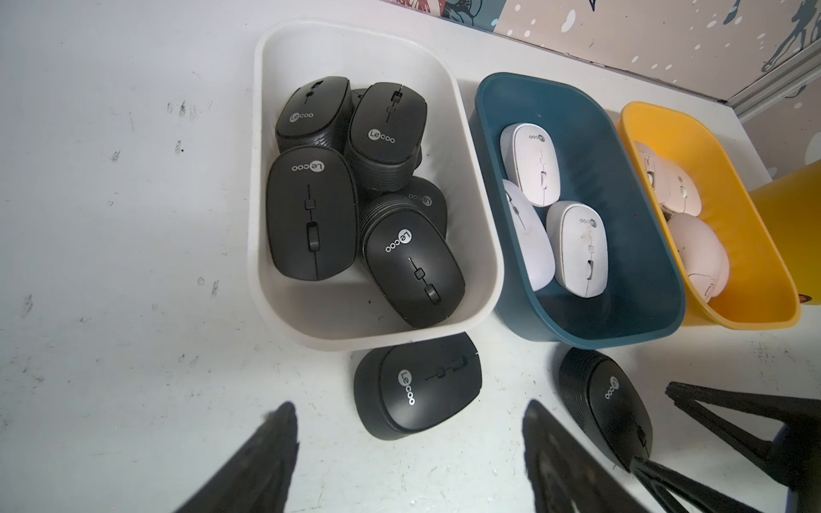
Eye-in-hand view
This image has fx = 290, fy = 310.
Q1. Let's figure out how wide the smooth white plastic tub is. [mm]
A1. 160mm.

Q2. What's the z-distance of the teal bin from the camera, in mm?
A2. 265mm.

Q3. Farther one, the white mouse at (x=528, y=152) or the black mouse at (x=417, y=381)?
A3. The white mouse.

